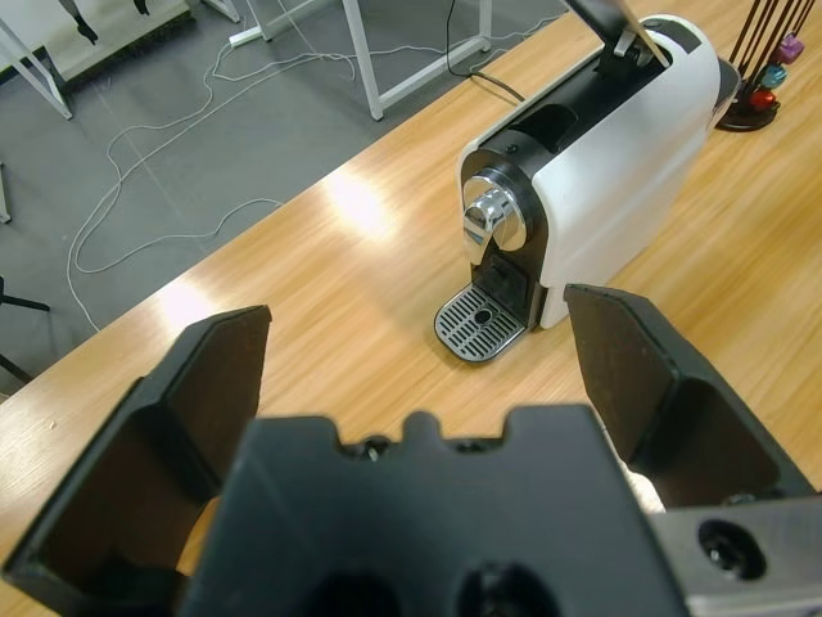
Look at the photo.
Prompt: What would you say the width of the drip tray at (472, 324) is? A rough figure will do.
Response: 3in

Prompt: Say the depth of the white coffee machine at (569, 185).
a) 21in
b) 10in
c) 44in
Response: b)

